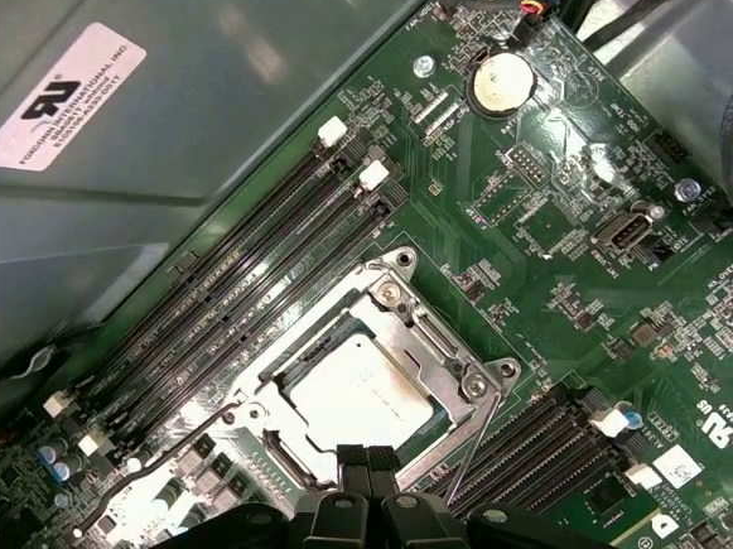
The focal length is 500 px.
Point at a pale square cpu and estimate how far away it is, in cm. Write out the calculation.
Pixel: (356, 395)
Edges: (319, 362), (396, 448)
Span in pixels = sqrt((396 - 319)^2 + (448 - 362)^2) = 115 px
True span: about 4.3 cm
Depth = focal length * true span / span in pixels = 500 * 4.3 / 115 = 18.7 cm
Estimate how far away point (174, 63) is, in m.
0.097
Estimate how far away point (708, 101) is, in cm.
18.1
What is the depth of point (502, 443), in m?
0.182
